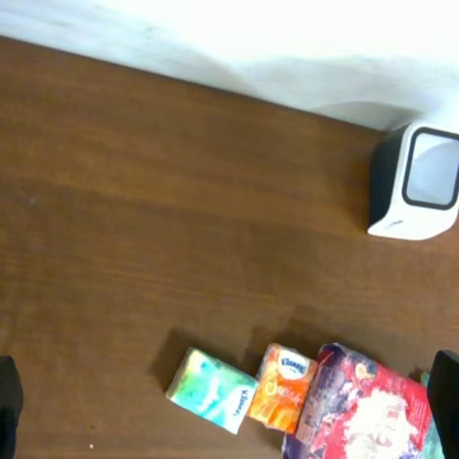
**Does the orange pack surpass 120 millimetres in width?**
no

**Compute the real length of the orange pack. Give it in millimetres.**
77 millimetres

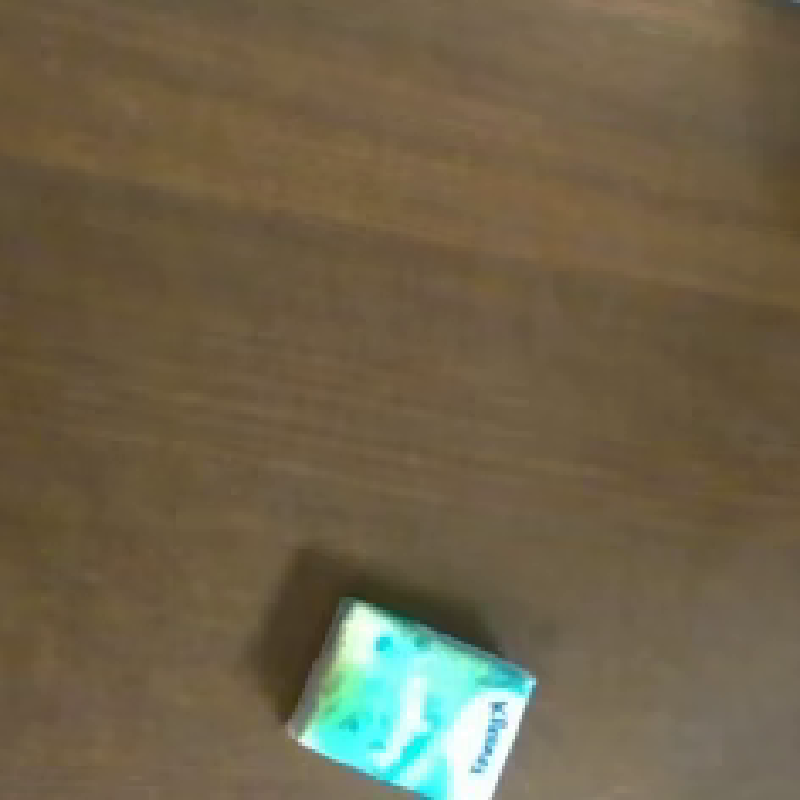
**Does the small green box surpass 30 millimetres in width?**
yes

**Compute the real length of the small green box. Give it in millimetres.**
75 millimetres

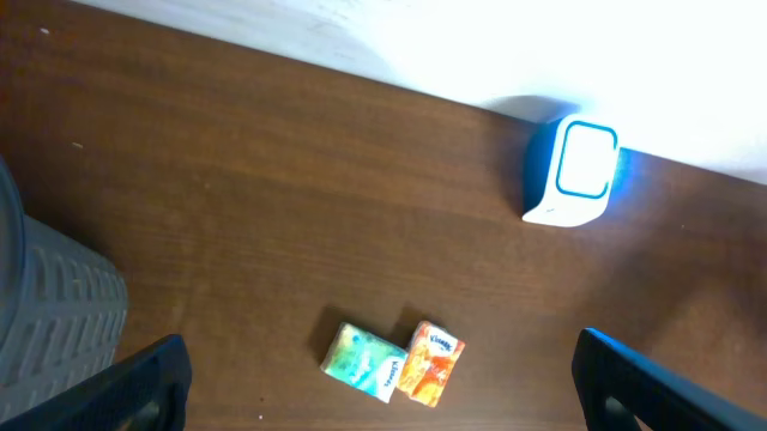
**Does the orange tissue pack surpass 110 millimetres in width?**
no

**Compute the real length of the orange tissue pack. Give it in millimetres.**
78 millimetres

